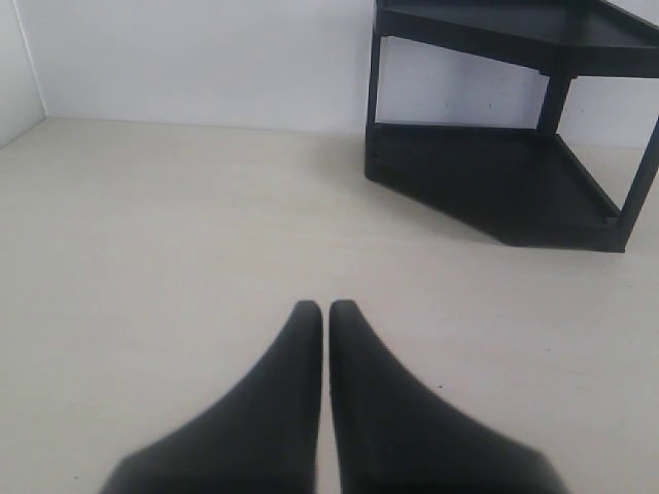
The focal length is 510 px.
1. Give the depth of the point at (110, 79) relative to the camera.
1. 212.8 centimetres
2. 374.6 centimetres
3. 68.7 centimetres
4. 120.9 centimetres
3. 68.7 centimetres
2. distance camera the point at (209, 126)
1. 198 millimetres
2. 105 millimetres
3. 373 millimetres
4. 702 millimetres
4. 702 millimetres
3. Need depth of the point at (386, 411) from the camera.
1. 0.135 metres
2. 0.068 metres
2. 0.068 metres
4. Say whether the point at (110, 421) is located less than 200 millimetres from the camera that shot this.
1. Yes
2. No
2. No
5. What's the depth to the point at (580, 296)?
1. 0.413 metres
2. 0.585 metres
1. 0.413 metres
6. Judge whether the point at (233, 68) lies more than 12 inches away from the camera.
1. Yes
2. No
1. Yes
